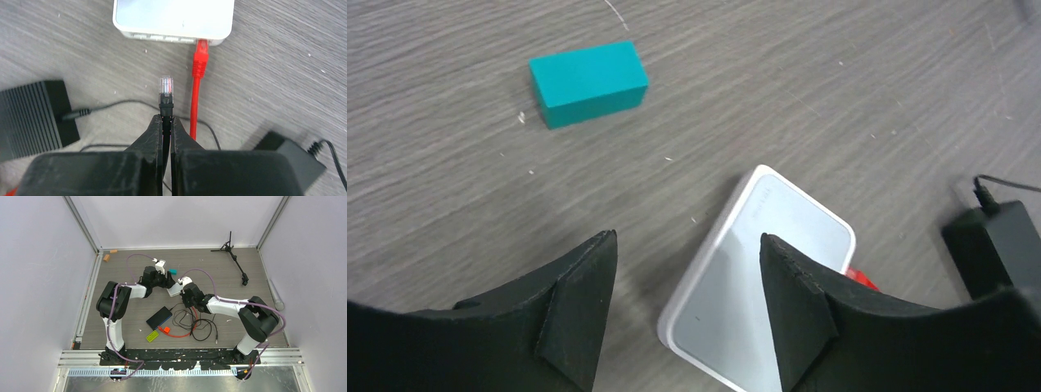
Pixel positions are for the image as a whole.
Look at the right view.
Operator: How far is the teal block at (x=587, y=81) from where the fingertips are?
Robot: Approx. 8.7 centimeters.
